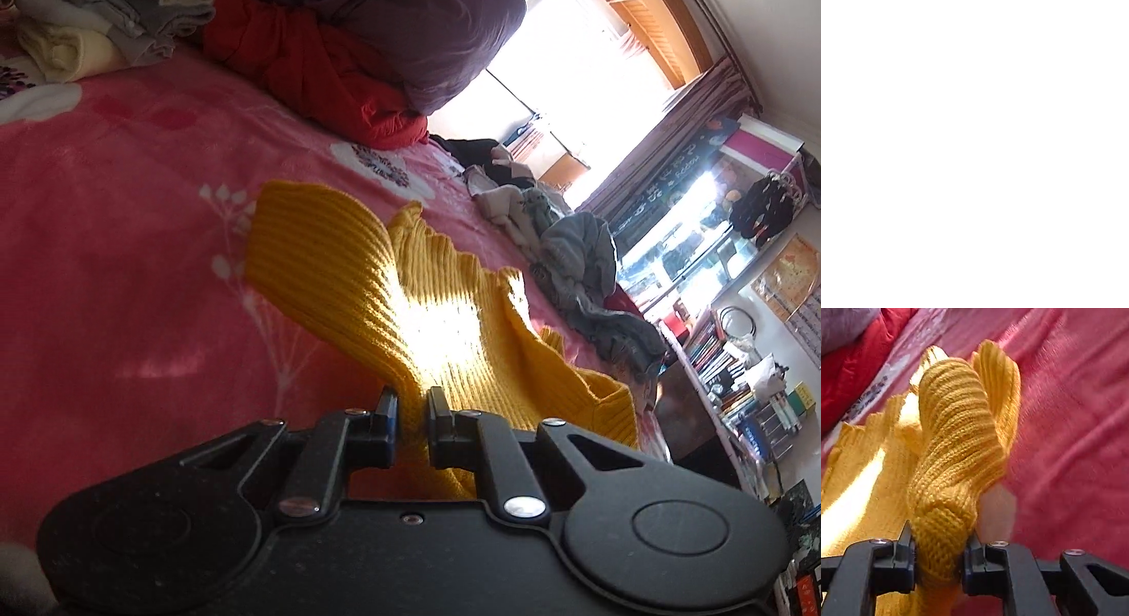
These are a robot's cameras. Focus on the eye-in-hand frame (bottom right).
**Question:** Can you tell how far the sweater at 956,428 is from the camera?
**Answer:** 13.4cm.

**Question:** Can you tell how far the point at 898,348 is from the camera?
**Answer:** 74.9cm.

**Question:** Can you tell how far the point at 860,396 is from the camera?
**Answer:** 69.1cm.

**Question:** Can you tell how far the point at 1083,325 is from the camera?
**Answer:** 31.0cm.

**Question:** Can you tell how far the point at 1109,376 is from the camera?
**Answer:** 25.1cm.

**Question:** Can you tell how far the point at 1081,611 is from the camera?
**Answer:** 7.2cm.

